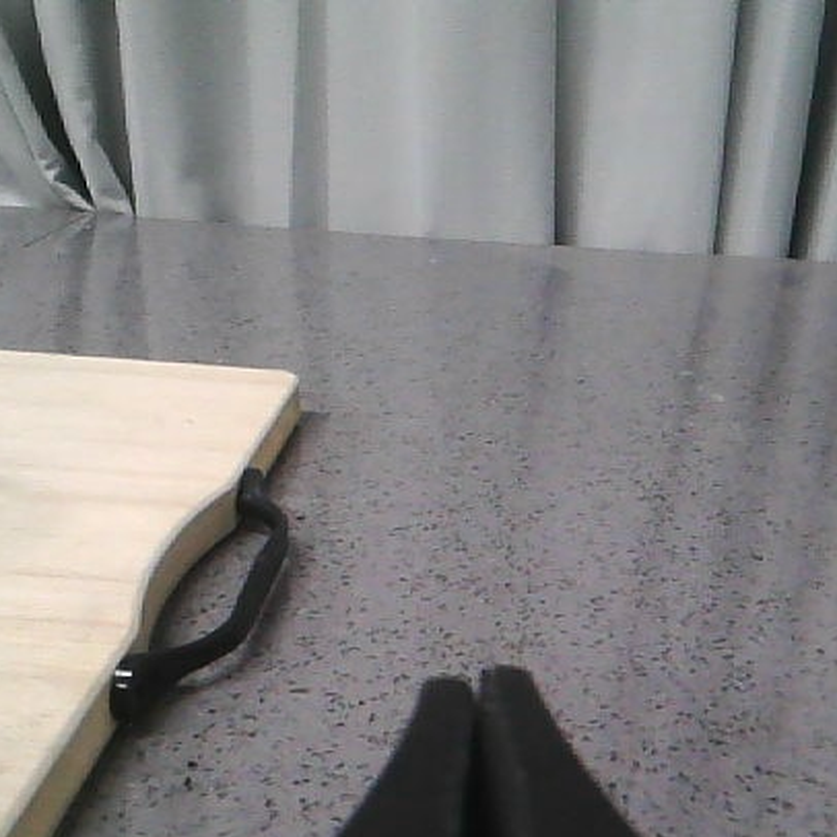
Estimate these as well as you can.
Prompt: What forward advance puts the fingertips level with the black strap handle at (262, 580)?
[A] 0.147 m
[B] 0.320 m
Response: [A]

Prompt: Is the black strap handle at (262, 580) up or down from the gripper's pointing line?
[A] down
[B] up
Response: [A]

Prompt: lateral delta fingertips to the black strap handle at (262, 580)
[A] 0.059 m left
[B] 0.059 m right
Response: [A]

